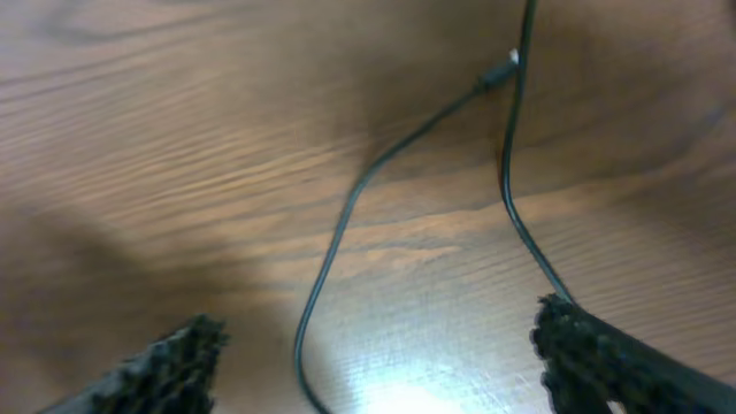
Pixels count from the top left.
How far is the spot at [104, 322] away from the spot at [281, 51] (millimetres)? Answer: roughly 227 millimetres
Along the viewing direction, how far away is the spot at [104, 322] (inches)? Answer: roughly 10.2 inches
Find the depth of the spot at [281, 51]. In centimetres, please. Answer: roughly 25.7 centimetres
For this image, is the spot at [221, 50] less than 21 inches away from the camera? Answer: yes
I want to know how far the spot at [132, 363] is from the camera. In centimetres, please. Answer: roughly 6.8 centimetres
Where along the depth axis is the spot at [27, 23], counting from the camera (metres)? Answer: roughly 0.292 metres
